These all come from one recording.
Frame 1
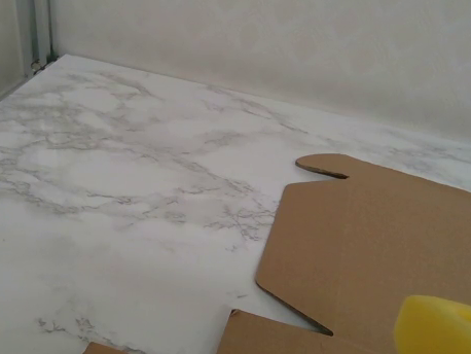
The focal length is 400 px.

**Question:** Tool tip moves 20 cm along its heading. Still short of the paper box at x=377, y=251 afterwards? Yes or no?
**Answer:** no

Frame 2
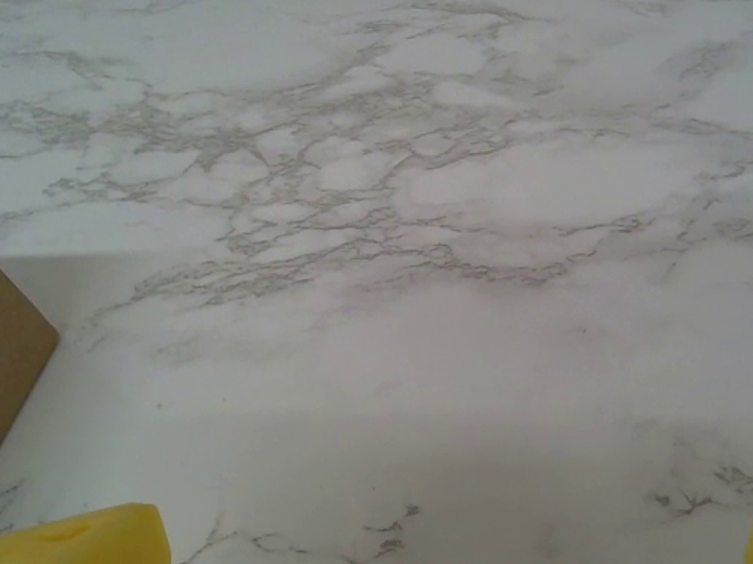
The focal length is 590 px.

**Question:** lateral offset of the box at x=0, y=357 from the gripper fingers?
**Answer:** left 14.1 cm

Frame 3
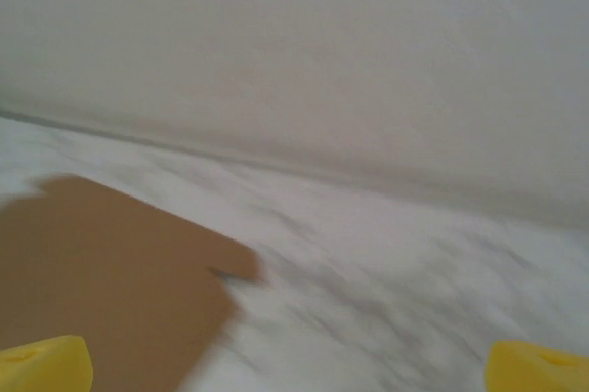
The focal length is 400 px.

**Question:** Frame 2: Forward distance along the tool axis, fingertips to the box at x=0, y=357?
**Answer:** roughly 8.7 cm

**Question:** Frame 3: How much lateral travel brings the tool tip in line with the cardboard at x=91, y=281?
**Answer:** left 20.1 cm

